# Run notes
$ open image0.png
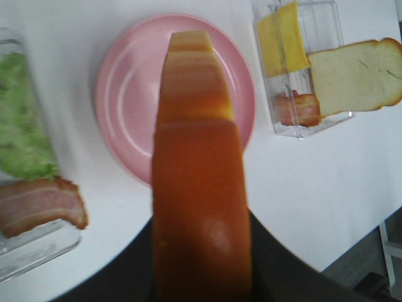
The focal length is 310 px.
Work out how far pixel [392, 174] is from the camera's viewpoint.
25.6 inches

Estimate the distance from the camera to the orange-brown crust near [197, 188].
2.5 inches

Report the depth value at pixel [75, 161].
12.8 inches

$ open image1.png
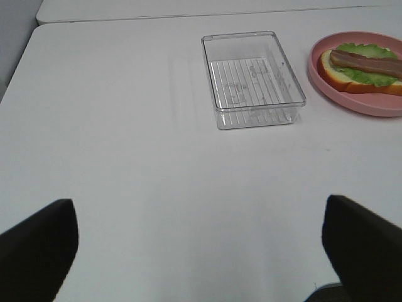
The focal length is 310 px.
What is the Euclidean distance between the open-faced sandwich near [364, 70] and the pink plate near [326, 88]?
2.8 inches

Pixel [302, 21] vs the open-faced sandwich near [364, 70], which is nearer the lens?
the open-faced sandwich near [364, 70]

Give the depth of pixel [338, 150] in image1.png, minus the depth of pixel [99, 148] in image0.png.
4.6 inches

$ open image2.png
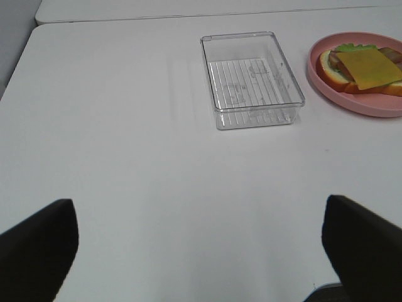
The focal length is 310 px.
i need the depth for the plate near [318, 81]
20.6 inches

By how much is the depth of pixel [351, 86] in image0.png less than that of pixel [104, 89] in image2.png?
2.8 inches

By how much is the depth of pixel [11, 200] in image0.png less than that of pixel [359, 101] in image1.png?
8.8 inches

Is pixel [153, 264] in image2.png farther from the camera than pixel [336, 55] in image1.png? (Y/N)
N

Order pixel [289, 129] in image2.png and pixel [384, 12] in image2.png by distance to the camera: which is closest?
pixel [289, 129] in image2.png

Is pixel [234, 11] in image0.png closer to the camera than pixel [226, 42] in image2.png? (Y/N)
Y

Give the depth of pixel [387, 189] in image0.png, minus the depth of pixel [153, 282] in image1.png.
12.0 inches

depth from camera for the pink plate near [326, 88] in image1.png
20.1 inches

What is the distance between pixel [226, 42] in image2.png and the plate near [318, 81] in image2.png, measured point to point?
6.9 inches

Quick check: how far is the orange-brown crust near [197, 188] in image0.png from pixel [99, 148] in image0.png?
11.6 inches

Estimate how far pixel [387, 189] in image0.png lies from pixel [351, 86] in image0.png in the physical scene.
11.7 inches

